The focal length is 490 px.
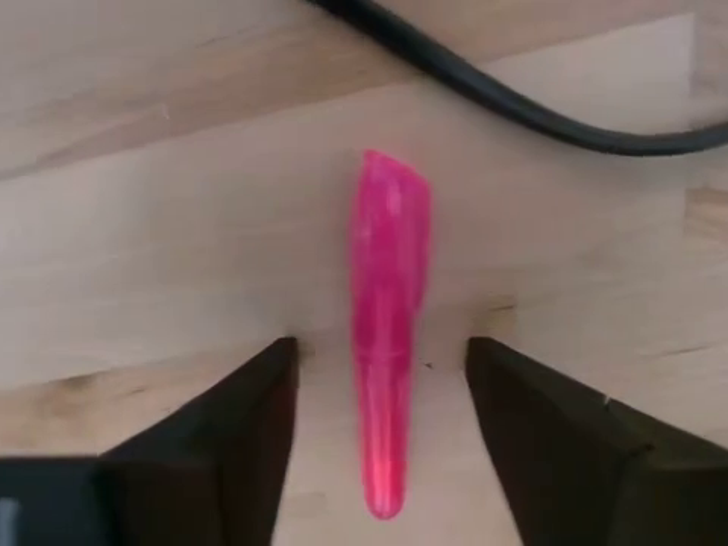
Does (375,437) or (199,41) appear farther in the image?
(375,437)

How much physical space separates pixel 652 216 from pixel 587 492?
5.6 cm

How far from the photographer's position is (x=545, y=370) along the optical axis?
8.7 cm

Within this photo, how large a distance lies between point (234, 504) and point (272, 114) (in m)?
0.063

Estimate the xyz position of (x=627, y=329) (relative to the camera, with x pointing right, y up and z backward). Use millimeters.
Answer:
(56, -12, -106)

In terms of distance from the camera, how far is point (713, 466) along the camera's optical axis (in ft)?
0.155

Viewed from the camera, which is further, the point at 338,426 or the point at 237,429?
the point at 338,426

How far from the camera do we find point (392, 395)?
0.105m

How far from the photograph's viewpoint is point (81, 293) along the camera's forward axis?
101 millimetres

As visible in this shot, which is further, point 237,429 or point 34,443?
point 34,443

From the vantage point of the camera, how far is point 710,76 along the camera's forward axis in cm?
8.6

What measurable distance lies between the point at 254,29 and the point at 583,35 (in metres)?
0.055

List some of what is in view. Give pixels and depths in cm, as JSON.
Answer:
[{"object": "pink marker", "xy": [387, 319], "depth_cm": 9.9}]

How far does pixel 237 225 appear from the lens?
3.76 inches

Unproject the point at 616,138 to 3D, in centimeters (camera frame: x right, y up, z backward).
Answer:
(4.4, 2.4, -8.8)

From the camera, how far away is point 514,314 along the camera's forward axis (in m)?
0.104

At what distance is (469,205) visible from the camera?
9.5cm

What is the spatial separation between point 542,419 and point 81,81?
0.316 feet
